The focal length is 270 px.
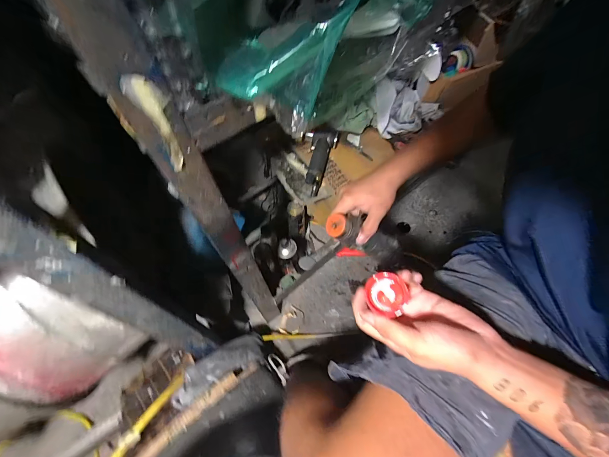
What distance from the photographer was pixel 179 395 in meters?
0.52

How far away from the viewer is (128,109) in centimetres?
23.9

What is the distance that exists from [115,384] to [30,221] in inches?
29.55

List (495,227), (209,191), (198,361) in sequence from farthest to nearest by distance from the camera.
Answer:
(495,227)
(198,361)
(209,191)

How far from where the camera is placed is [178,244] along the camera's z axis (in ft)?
2.37

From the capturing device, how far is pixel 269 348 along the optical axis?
0.75 metres

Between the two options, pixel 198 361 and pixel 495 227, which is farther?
pixel 495 227

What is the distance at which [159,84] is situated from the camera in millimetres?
245

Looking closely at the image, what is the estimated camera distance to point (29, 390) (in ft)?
1.30

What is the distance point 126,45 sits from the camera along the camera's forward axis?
213 millimetres

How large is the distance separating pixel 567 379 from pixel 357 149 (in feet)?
1.86

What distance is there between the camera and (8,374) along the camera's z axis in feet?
1.23

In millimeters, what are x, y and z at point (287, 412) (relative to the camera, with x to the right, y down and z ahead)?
(-22, 246, 363)

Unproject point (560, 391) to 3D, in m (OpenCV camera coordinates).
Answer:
(0.231, 0.147, 0.245)

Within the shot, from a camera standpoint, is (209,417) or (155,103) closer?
(155,103)

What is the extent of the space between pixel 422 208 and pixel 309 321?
1.927 ft

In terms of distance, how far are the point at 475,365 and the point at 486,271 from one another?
182 mm

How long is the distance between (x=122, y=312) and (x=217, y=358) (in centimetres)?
28.1

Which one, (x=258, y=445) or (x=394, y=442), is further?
(x=258, y=445)

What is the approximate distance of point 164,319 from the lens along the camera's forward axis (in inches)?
16.36

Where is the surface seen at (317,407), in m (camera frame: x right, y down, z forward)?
(0.016, 0.217, 0.329)

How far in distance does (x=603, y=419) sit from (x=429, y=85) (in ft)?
2.27

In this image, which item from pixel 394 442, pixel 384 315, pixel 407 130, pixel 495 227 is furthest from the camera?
pixel 495 227
